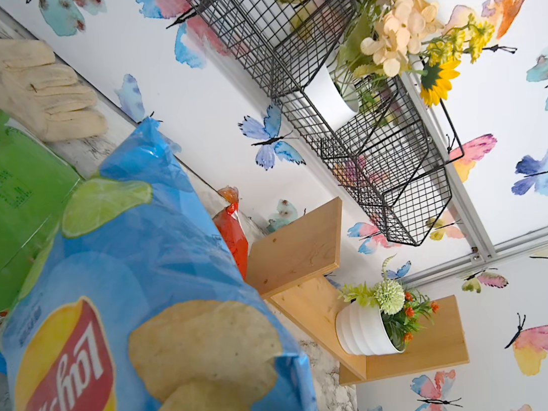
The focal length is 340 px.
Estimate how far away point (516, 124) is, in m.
0.595
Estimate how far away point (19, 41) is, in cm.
43.9
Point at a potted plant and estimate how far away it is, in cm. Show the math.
Location: (379, 320)
Endpoints: (342, 347), (405, 288)
Apparent size = sqrt((405 - 342)**2 + (347 - 288)**2) = 86 px
Physical size ~ 18.0 cm
Depth = focal length * physical size / apparent size = 340 * 18.0 / 86 = 71.2 cm
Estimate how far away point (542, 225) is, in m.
0.804
